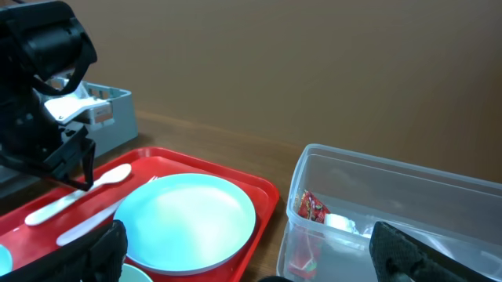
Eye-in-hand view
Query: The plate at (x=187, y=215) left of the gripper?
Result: Yes
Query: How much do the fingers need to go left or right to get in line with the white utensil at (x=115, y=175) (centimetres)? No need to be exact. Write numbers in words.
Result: Twenty-two centimetres to the left
